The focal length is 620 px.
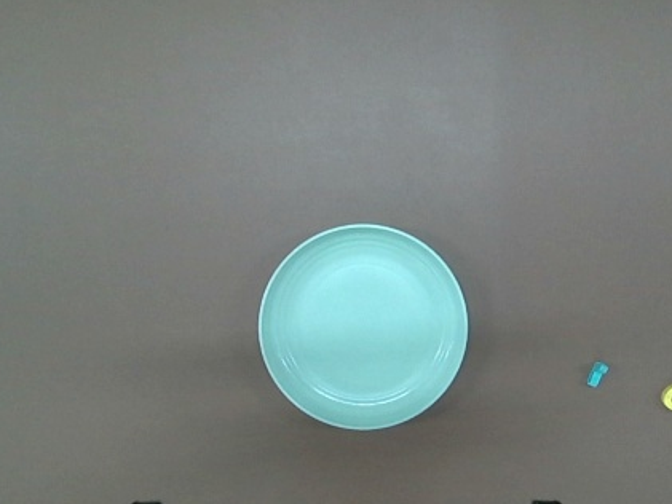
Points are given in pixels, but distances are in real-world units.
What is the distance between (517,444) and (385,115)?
1.160 ft

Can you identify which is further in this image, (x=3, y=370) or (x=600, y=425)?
(x=3, y=370)

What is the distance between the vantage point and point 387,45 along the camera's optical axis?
1.938 ft

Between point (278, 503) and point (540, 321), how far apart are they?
325 millimetres

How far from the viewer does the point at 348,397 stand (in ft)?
1.994

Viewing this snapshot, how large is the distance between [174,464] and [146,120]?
34.3 centimetres

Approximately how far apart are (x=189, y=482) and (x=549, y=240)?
0.438m

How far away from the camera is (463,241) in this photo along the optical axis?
598 mm

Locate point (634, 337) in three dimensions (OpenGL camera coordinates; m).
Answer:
(0.299, -0.085, -0.592)

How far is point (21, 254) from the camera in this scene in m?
0.629

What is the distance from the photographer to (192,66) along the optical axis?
605mm

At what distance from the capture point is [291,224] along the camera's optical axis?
1.999ft

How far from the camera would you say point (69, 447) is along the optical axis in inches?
25.21

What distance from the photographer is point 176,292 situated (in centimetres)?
62.2

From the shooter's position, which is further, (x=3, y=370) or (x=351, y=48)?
(x=3, y=370)

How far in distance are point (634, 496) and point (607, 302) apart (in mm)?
208

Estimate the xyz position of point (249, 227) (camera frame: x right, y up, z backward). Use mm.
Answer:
(-82, 23, -612)

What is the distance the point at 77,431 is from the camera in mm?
638

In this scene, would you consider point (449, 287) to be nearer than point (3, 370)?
Yes

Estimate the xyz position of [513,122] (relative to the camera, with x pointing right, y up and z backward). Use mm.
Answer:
(170, 125, -587)

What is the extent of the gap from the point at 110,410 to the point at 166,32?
374mm
